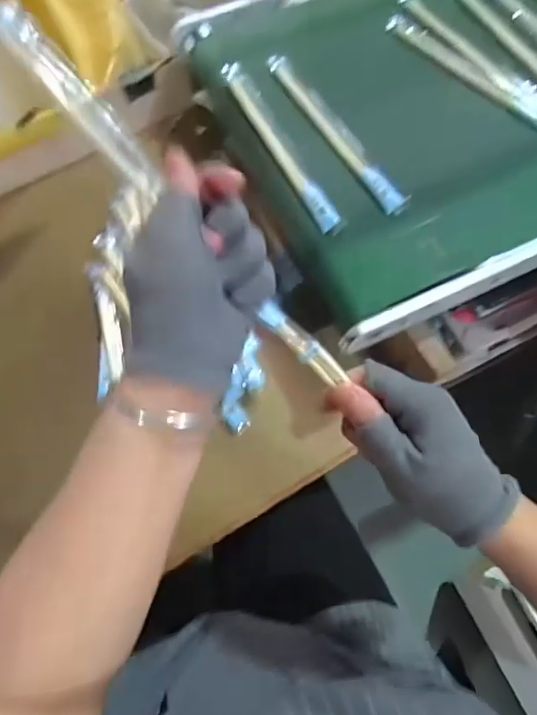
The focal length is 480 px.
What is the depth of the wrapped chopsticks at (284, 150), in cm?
48.5
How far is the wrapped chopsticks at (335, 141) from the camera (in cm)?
48.9
